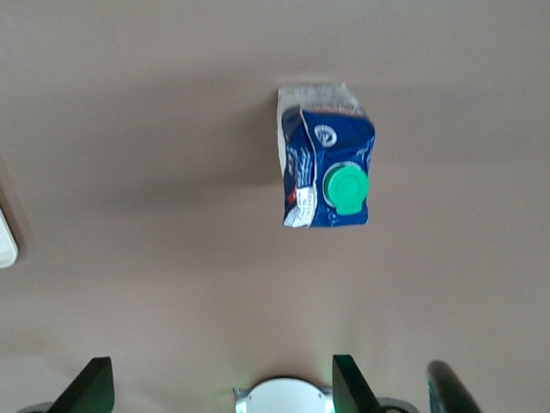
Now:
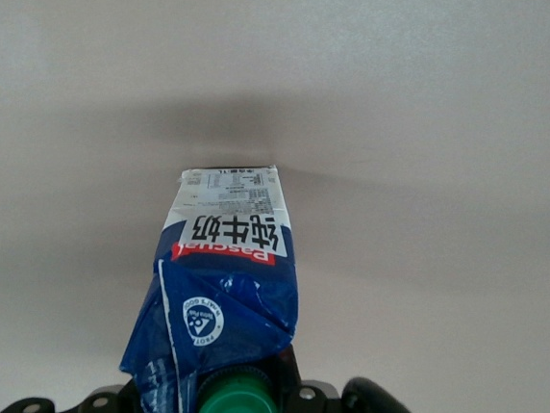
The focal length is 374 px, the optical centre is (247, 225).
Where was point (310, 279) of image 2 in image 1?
hidden
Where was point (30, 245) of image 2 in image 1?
[140, 166]
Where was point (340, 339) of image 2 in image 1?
[378, 213]
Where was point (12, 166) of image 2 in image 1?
[127, 103]
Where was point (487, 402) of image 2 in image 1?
[487, 250]
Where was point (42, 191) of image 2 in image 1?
[150, 121]
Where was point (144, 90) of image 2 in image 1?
[229, 32]
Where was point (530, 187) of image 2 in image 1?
[512, 77]
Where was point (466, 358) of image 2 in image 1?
[472, 217]
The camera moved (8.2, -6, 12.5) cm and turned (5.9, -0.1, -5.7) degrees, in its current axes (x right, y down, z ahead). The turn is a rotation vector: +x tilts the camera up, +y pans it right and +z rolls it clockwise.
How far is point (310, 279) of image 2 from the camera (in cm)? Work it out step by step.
In image 1: hidden, so can't triangulate
Estimated depth ≈ 34.2 cm
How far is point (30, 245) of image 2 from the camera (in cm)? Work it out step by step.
In image 1: (140, 166)
Lens distortion: small
Corrected for the turn = (140, 166) rotated by (-5.9, 0.1, 5.7) degrees = (146, 195)
Shift in x = 146 − 30 = 116 px
Pixels from centre = 146 − 247 = -101 px
Depth = (focal length × move right − pixels from centre × move ahead) ÷ shift = (374 × 8.2 − (-101) × 12.5) ÷ 116 = (3066.8 − (-1262.5)) ÷ 116 = 4329.3 ÷ 116 = 37.3 cm
